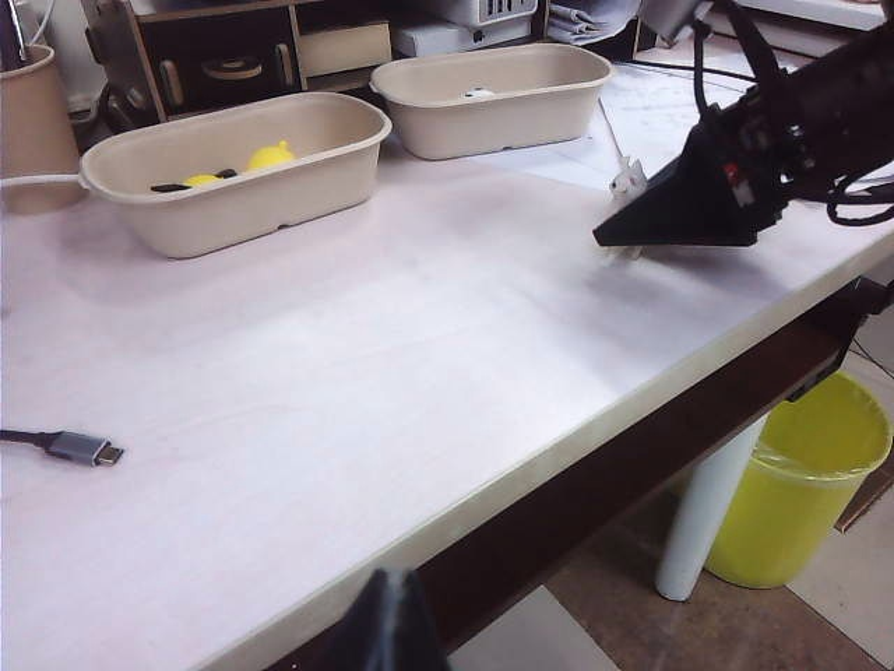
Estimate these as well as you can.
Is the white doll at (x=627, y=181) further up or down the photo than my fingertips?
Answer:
up
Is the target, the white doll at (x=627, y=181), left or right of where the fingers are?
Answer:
right
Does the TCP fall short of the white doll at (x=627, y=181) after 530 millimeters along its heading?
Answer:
no
